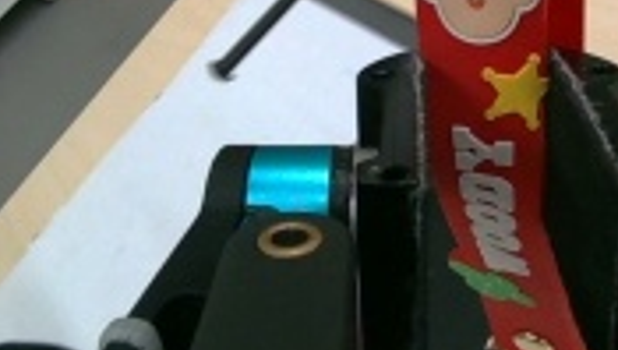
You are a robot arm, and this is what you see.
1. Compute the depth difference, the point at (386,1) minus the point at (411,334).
approximately 40 centimetres
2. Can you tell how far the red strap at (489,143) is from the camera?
approximately 12 centimetres
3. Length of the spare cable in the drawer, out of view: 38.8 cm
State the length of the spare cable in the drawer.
38.8 cm
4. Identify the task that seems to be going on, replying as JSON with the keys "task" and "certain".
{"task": "unclear, possibly handling or placing a red printed strap", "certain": false}
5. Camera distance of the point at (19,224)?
approximately 61 centimetres
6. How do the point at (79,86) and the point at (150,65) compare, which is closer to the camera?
the point at (150,65)
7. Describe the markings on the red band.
It has a yellow star, pale lettering, a green shape and parts of cartoon-like pictures printed on it.
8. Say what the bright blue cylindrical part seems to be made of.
It seems to be made of shiny, blue-coloured metal.
